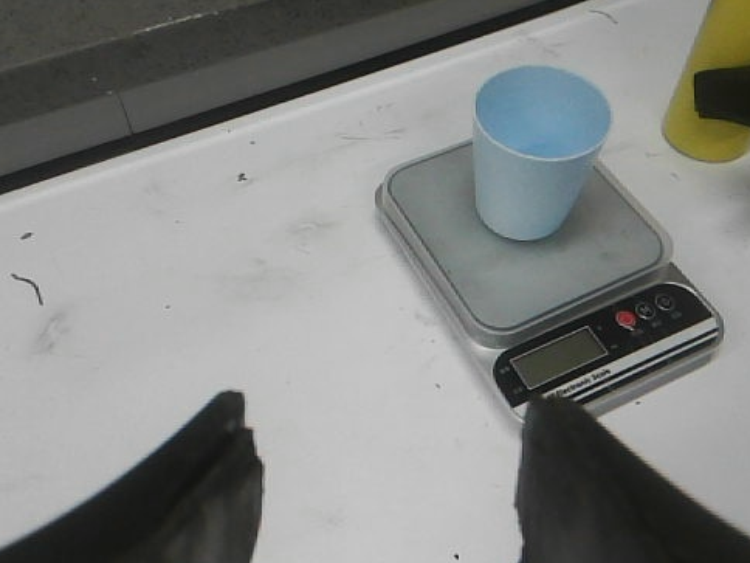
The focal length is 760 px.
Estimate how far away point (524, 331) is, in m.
0.43
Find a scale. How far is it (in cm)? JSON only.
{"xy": [584, 314], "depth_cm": 44.9}
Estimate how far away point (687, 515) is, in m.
0.08
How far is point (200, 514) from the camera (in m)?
0.09
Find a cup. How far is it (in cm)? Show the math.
Position in the image: (543, 117)
Opposite edges: (541, 65), (541, 238)
Apparent size = 238 − 65 = 173 px
Physical size ≈ 9.9 cm
Distance = focal length × physical size / apparent size = 760 × 9.9 / 173 = 43.5 cm
